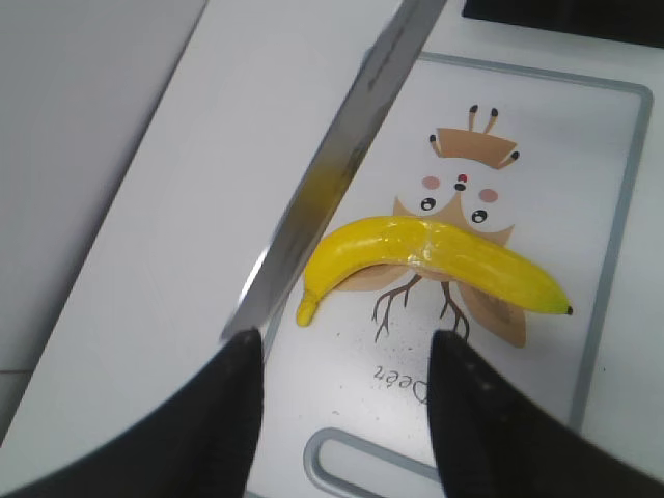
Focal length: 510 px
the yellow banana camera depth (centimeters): 33.8
